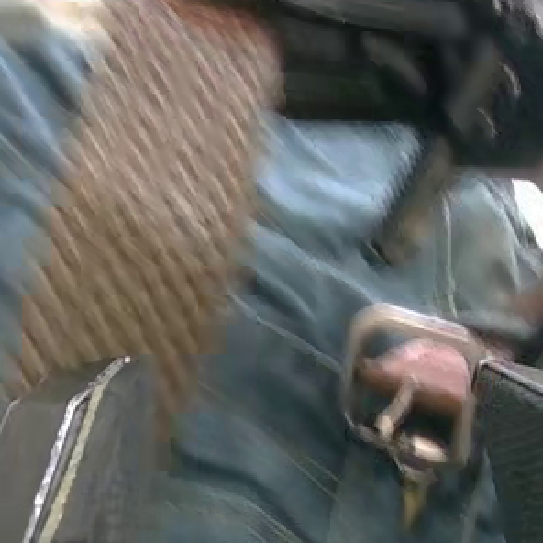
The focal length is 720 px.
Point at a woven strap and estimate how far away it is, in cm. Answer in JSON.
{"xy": [153, 210], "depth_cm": 10.6}
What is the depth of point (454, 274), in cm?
33.3
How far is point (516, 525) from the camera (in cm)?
8.6
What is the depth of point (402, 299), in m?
0.306
